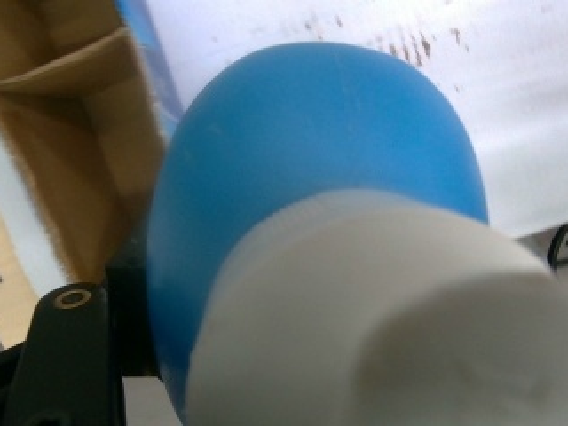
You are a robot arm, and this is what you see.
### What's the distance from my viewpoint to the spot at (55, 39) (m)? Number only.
0.357

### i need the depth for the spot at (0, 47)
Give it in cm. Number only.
25.5

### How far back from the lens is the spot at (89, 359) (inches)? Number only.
2.7

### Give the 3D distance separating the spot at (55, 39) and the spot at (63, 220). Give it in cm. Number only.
20.8

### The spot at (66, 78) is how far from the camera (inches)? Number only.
10.5

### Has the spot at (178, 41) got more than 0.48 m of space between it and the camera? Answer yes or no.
no

